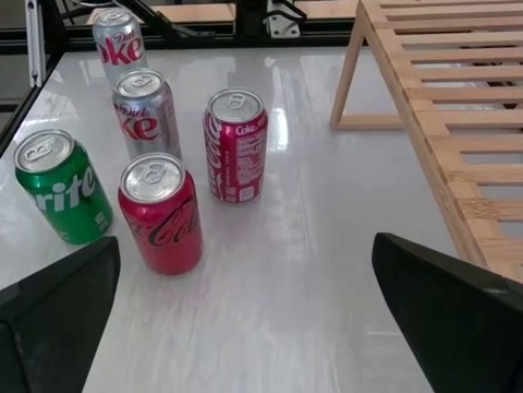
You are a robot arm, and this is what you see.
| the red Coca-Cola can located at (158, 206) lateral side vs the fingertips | left |
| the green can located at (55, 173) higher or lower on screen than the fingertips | higher |
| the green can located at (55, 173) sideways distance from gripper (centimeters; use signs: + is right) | -15 |
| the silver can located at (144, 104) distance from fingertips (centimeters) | 29 |
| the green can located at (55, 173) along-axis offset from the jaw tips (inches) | 8 |
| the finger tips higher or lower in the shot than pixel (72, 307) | higher |
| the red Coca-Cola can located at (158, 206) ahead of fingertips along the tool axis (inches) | 6 |
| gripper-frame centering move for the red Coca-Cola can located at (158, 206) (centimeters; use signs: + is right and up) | -5, -5 |
